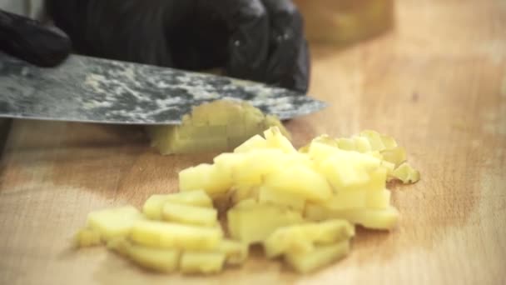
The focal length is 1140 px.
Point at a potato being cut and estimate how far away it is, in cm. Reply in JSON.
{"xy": [212, 128], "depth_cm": 65.5}
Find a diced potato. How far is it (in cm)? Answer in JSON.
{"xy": [357, 216], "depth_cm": 57.2}
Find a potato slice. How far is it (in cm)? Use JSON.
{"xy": [175, 235], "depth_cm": 53.7}
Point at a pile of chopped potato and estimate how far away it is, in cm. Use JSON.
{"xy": [261, 204], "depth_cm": 56.3}
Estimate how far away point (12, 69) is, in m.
0.639
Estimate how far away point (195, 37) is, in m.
0.764
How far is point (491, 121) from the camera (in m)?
0.724
